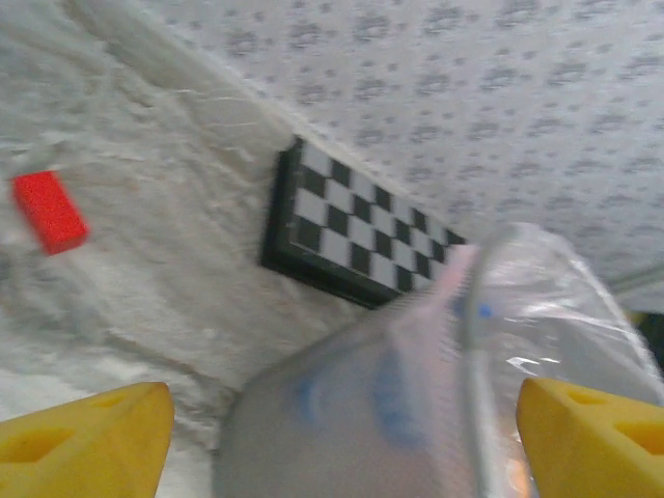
How distant is the checkerboard seen at column 347, row 238 from the gripper fingertips? Answer in inches. Format: JSON
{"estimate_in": 16.6}
